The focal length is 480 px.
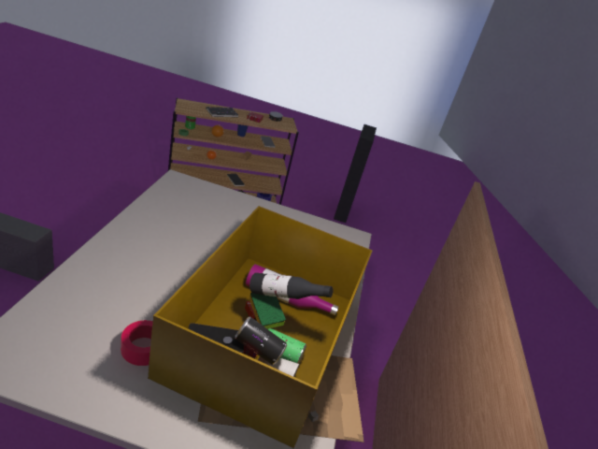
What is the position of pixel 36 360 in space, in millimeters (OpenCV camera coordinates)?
(-641, 332, 1162)

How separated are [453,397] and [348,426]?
32.9 cm

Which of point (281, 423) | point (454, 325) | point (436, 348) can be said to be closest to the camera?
point (281, 423)

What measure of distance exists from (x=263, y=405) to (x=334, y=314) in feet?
1.53

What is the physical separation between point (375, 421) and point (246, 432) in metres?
1.26

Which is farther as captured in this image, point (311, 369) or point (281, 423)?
point (311, 369)

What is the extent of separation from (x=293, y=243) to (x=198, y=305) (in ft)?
1.31

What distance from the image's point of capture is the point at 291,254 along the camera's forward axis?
1615mm

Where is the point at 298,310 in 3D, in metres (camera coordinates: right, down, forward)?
(-0.002, 0.274, 1.521)

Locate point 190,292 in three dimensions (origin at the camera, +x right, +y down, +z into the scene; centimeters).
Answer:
(-28.3, 17.6, 123.5)

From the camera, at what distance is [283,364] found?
1.24 meters

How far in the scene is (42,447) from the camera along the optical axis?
1787 millimetres

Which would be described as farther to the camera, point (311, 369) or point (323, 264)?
point (323, 264)

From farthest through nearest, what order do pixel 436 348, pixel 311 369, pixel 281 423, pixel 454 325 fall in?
pixel 436 348 > pixel 454 325 > pixel 311 369 > pixel 281 423

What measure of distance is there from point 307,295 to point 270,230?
0.39 metres

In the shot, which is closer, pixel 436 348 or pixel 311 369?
pixel 311 369

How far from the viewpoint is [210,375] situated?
1104mm

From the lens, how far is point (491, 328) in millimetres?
1222

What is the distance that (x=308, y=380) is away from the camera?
129.8 centimetres

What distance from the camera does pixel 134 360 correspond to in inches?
47.51

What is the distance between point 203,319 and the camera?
139.4 centimetres

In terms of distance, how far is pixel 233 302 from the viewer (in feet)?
4.86

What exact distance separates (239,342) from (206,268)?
0.22 m
